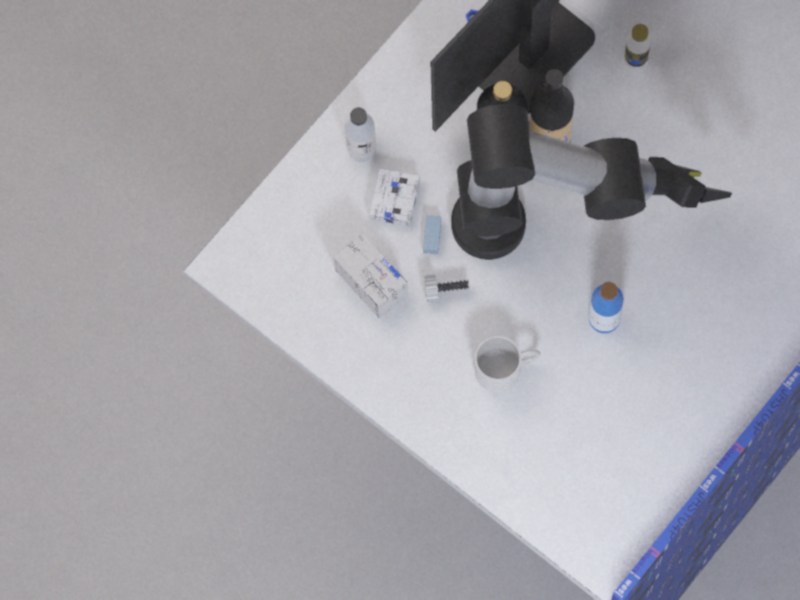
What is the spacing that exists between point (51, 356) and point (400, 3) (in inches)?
42.40

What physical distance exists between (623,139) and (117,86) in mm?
1670

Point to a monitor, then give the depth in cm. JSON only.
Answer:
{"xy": [506, 51], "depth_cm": 491.3}

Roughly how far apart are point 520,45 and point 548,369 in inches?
23.00

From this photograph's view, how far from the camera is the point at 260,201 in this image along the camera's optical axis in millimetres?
4957

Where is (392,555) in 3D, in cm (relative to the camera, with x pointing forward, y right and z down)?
(564.1, -1.5, 51.9)

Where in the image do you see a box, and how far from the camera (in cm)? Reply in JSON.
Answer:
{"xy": [394, 197], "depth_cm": 492.3}

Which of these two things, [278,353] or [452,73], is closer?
[452,73]

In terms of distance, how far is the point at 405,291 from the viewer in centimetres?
486.4

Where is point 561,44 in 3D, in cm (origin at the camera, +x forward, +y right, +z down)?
(502.6, 29.2, -46.3)

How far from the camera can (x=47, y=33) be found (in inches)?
236.63

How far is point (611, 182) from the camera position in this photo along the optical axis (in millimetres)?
4601

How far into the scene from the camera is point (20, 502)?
569.2cm

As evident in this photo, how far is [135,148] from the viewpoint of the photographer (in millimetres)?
5924

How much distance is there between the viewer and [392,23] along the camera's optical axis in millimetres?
6000

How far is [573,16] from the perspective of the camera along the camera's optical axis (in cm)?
504.2

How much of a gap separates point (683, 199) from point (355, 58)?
1.421 metres

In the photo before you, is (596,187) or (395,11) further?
(395,11)

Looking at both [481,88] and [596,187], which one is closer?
[596,187]
